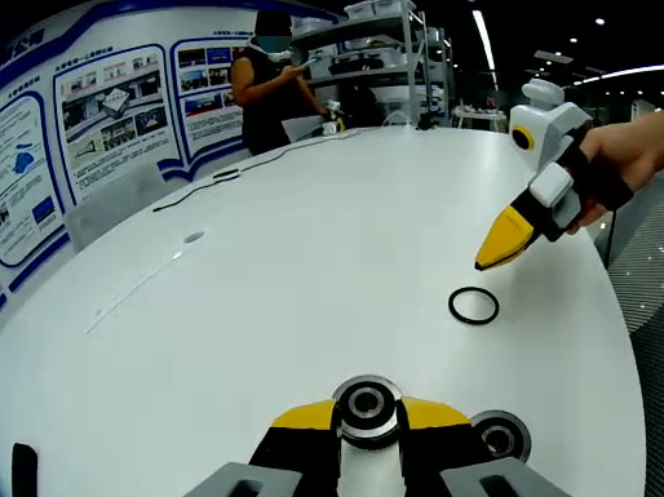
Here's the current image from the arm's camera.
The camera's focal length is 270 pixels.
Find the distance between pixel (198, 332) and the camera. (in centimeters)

23.0 centimeters

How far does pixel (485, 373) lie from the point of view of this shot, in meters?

0.146 meters

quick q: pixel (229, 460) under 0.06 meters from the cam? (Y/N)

N

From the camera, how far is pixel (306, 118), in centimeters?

151.9 centimeters

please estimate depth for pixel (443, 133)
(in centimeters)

113.9 centimeters

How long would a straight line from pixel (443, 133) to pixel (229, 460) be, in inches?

53.3 inches

